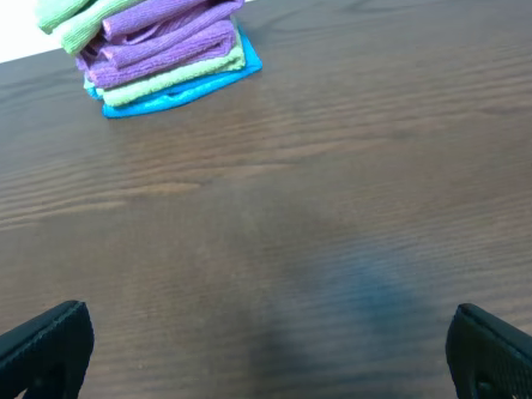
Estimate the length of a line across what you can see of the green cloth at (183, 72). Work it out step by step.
Actual span ~ 14.6 cm
Opposite edges: (108, 105), (242, 47)
Span in the image = sqrt((242 - 108)**2 + (105 - 47)**2) = 146 px
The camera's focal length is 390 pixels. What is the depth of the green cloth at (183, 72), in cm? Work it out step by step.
Depth = focal length * actual span / span in the image = 390 * 14.6 / 146 = 39.0 cm
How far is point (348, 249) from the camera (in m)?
0.253
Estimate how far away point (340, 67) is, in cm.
39.7
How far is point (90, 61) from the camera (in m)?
0.363
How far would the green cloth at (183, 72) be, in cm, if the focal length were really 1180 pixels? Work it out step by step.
Depth = focal length * actual span / span in the image = 1180 * 14.6 / 146 = 118.0 cm
